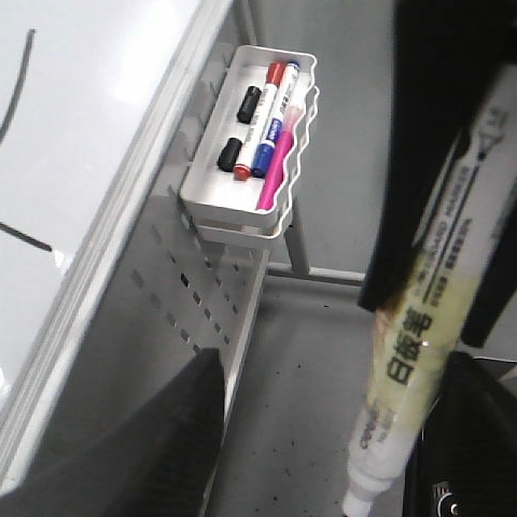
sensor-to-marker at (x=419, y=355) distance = 13 centimetres.
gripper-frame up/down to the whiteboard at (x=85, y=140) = Up 2 centimetres.
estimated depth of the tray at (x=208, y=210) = 46 centimetres.
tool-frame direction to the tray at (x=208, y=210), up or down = Down.
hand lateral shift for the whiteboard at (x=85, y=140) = Left 13 centimetres.
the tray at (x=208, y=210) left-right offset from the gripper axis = Left 10 centimetres.
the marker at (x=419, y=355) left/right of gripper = Right.
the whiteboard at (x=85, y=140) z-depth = 29 centimetres.
